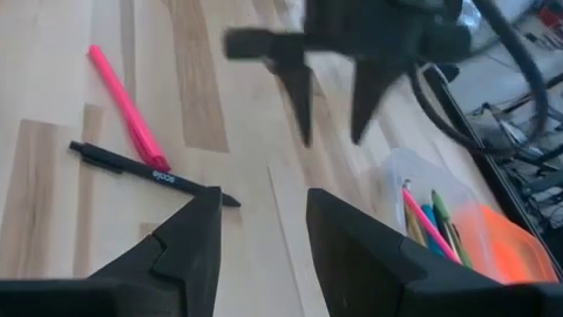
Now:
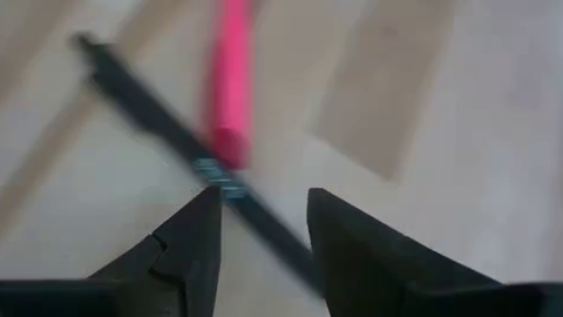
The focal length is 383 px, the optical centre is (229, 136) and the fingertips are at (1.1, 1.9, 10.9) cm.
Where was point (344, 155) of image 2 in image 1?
[204, 149]
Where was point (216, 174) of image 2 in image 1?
[161, 175]
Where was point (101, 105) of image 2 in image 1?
[95, 168]
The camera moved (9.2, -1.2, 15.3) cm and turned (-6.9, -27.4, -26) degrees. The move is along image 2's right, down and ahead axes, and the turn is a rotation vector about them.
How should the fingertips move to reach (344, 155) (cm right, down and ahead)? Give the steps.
In image 1: (204, 149)
Lens distortion: small
With the camera's turn undone = (204, 149) rotated by (6.9, 27.4, 26) degrees = (398, 133)
Shift in x = 398 - 344 = 54 px
Pixels from centre = 398 - 229 = 169 px
Depth = (focal length * move right - pixels from centre * move ahead) / shift = (383 * 9.2 - 169 * 15.3) / 54 = (3523.6 - 2585.7) / 54 = 937.9 / 54 = 17.4 cm
Right of the camera = (x - centre x) * depth / focal length = (344 - 229) * 17.4 / 383 = 5.2 cm
Down from the camera = (y - centre y) * depth / focal length = (155 - 136) * 17.4 / 383 = 0.9 cm
Offset = (right, down, depth) - fingertips = (5.2, 0.9, 17.4) - (1.1, 1.9, 10.9) = (4.1, -1.0, 6.5) cm
Would the fingertips close on that exact spot? no
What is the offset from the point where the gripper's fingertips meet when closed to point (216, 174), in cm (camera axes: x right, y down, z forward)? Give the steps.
In image 1: (161, 175)
Lens distortion: small
With the camera's turn undone = (161, 175) rotated by (6.9, 27.4, 26) degrees = (342, 138)
Shift in x = 342 - 216 = 126 px
Pixels from centre = 342 - 229 = 113 px
Depth = (focal length * move right - pixels from centre * move ahead) / shift = (383 * 9.2 - 113 * 15.3) / 126 = (3523.6 - 1728.9) / 126 = 1794.7 / 126 = 14.2 cm
Right of the camera = (x - centre x) * depth / focal length = (216 - 229) * 14.2 / 383 = -0.5 cm
Down from the camera = (y - centre y) * depth / focal length = (174 - 136) * 14.2 / 383 = 1.4 cm
Offset = (right, down, depth) - fingertips = (-0.5, 1.4, 14.2) - (1.1, 1.9, 10.9) = (-1.6, -0.5, 3.3) cm
Would the fingertips close on that exact spot? no
